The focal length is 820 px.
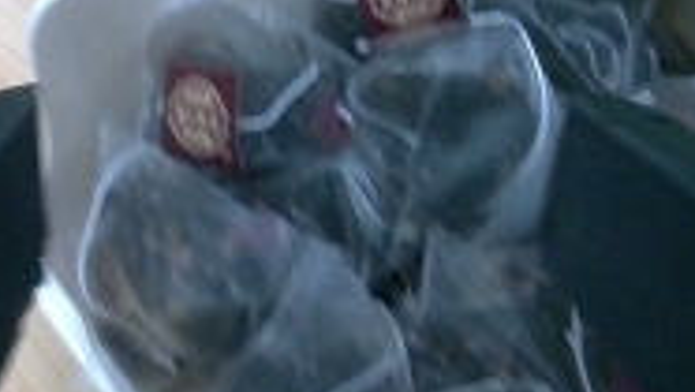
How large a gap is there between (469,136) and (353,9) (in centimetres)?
4.7

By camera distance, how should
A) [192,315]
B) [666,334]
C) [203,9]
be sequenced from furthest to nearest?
1. [203,9]
2. [192,315]
3. [666,334]

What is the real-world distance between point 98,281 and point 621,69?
105 mm

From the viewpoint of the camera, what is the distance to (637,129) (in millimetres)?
92

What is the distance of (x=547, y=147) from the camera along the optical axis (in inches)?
6.22

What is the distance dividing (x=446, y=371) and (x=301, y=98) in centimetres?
5.6

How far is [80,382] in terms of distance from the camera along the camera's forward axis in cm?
21.5

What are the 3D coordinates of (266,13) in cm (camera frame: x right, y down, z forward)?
(-1.8, -4.1, 18.1)

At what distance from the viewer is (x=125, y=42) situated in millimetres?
160

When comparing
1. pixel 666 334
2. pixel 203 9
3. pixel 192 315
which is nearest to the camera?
pixel 666 334

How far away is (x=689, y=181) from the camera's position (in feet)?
0.27

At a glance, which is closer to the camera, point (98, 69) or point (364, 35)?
point (98, 69)

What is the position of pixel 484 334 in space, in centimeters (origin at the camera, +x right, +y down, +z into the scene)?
(2.3, 2.3, 14.9)

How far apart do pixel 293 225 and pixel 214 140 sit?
23 mm

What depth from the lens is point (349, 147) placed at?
0.17m

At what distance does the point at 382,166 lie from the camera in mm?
160

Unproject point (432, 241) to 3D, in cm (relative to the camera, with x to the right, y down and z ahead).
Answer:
(1.5, 0.8, 15.7)

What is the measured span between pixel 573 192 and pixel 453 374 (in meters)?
0.06

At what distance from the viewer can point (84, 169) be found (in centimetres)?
17.2

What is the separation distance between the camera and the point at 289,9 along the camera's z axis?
18.8 cm

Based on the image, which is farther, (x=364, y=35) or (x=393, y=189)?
(x=364, y=35)

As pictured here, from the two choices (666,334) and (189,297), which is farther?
(189,297)
